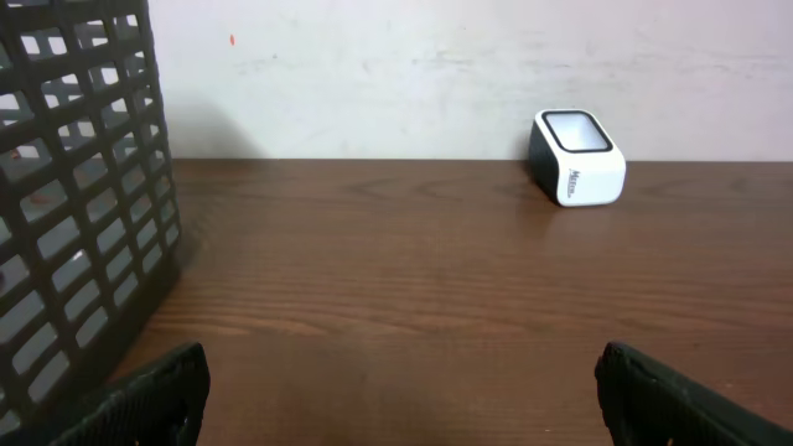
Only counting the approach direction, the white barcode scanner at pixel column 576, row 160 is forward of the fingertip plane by 15.3in.
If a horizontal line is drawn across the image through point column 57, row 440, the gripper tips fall above it.
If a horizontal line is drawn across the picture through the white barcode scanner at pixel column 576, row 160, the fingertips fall below it.
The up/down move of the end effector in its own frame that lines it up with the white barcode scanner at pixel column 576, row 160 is 2.7in down.
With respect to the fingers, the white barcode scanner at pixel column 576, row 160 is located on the right.
